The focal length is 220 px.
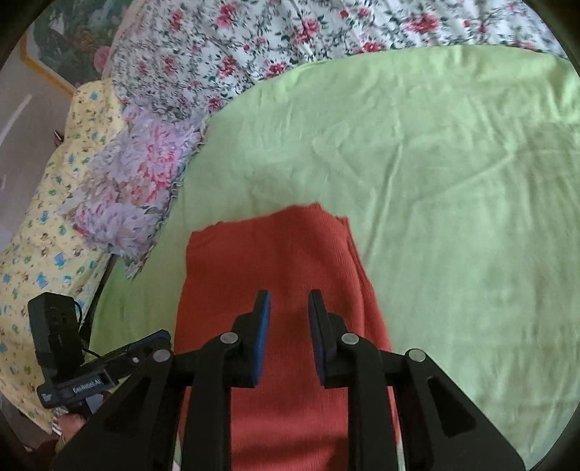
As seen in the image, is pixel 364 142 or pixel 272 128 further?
pixel 272 128

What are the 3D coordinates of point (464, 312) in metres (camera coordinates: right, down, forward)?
(0.134, 0.057, 0.122)

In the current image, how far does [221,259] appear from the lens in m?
0.23

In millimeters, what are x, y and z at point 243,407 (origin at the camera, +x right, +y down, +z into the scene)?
(-37, 144, 145)

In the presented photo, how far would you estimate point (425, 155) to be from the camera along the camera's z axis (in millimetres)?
181

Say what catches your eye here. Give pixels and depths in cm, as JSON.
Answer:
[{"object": "pale green bedsheet", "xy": [453, 181], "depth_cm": 15.9}]

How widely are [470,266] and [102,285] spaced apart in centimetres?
70.9

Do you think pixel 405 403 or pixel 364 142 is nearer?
pixel 405 403

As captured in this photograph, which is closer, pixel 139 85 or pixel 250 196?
pixel 250 196

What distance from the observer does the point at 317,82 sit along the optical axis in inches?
10.76

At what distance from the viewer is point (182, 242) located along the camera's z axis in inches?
14.33

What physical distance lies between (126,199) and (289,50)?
0.44 metres

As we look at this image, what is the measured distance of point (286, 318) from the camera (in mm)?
157

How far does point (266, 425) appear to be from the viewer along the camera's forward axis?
128mm

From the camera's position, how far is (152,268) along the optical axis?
40.7 centimetres

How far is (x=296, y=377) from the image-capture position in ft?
0.44

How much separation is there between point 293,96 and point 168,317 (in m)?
0.41

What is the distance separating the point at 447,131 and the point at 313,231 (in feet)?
0.60
